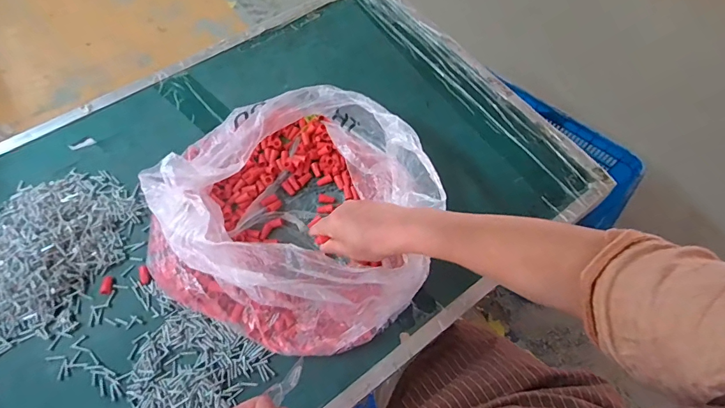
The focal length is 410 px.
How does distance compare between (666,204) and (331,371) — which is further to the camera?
(666,204)

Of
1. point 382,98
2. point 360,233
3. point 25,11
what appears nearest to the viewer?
point 360,233

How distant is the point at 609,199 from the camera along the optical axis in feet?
3.600

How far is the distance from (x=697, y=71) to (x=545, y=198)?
115.5cm

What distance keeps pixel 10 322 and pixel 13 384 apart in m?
0.073

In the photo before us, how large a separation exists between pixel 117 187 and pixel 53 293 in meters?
0.163

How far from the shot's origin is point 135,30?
1.829 meters

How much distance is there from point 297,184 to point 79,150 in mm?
338

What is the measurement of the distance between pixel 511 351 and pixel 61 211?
0.633 m

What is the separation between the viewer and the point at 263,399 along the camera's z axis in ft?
1.283

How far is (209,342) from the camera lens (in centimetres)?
50.3

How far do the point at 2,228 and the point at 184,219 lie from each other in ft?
0.981

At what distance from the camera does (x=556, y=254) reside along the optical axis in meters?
0.399

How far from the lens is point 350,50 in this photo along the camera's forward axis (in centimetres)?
75.2

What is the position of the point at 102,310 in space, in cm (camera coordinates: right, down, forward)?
(-32.6, 13.4, 51.9)

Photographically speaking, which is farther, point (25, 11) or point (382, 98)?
point (25, 11)

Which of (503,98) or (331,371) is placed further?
(503,98)

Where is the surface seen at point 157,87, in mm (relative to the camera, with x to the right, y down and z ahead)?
(-341, -195, 689)

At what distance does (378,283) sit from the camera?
1.467 feet

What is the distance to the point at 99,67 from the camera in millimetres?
1740

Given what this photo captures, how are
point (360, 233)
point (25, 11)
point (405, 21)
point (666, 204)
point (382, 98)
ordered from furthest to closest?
point (25, 11) > point (666, 204) > point (405, 21) > point (382, 98) > point (360, 233)

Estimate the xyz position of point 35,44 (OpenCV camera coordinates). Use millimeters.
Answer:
(-1439, -700, 1819)

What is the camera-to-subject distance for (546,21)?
154.2cm
